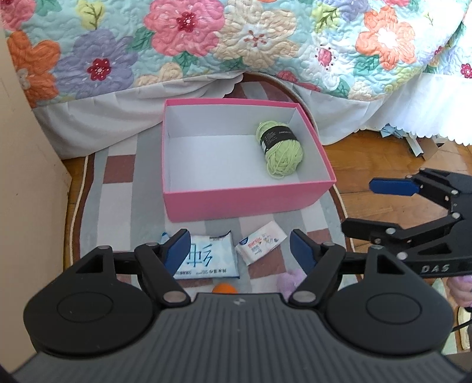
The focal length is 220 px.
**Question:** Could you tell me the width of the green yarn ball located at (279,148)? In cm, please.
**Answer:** 7.8 cm.

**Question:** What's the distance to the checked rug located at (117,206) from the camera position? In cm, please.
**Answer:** 36.5 cm.

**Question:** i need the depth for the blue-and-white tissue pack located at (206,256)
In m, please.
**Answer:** 0.337 m.

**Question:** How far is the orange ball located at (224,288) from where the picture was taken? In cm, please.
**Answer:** 30.2 cm.

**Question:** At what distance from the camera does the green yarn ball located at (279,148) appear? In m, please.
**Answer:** 0.431 m.

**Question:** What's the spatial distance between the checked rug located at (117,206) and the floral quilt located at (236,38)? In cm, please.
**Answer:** 37.8 cm.

